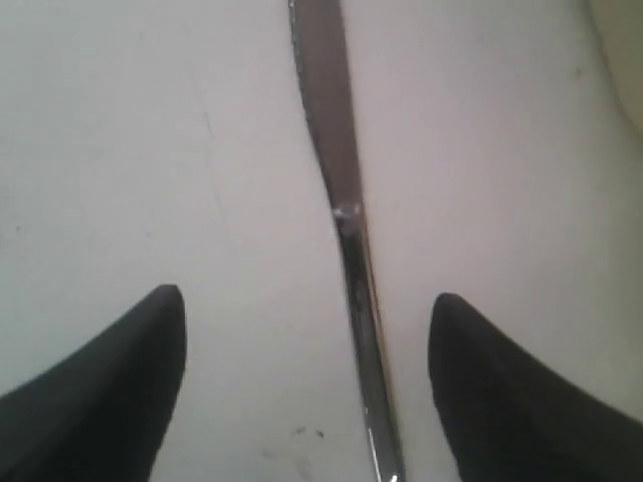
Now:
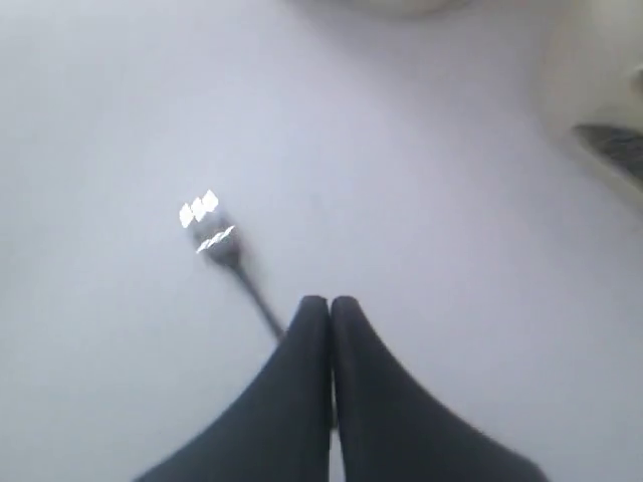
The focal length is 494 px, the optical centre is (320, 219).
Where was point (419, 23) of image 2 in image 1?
out of view
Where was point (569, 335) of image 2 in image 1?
[437, 176]
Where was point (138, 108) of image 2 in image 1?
out of view
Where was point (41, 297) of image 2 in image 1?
out of view
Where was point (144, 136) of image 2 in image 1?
out of view
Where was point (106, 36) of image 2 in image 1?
out of view
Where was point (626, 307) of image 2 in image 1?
[525, 158]
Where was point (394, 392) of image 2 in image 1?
on the gripper
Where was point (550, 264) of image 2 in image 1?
[447, 68]
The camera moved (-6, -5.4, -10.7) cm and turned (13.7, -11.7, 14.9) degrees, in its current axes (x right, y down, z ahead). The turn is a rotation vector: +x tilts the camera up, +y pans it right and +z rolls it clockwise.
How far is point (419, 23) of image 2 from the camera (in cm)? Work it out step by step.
Same point in image 1: out of view, so can't triangulate
Depth by eye ≈ 34.0 cm
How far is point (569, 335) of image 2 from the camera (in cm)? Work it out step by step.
Same point in image 1: (437, 176)
Lens distortion: small
Corrected for the turn = (437, 176) rotated by (-13.7, 11.7, -14.9) degrees = (549, 250)
Disparity in y = 250 - 335 = -85 px
Pixels from centre = 250 - 219 = 31 px
Depth = (focal length * move down - pixels from centre * move ahead) / disparity = (494 * (-5.4) - 31 * (-10.7)) / (-85) = (-2667.6 - (-331.7)) / (-85) = -2335.9 / (-85) = 27.5 cm
